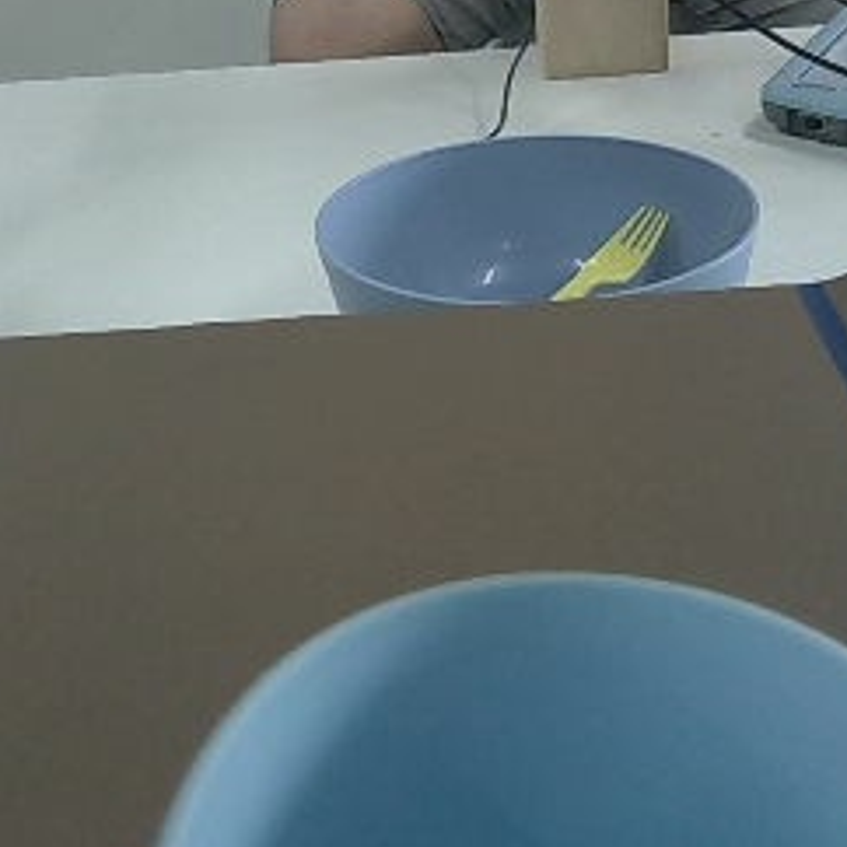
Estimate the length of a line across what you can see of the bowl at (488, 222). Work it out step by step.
Real size ≈ 19.5 cm
Edge pixels: (316, 233), (752, 205)
Apparent size = √((752 − 316)² + (233 − 205)²) = 437 px
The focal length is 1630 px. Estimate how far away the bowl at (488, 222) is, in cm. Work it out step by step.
Depth = focal length × real size ÷ apparent size = 1630 × 19.5 ÷ 437 = 72.7 cm
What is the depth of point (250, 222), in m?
0.979
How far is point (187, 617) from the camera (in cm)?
45.1
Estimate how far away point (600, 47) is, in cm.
118.6
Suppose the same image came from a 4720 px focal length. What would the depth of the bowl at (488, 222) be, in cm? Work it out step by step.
Depth = focal length × real size ÷ apparent size = 4720 × 19.5 ÷ 437 = 210.6 cm
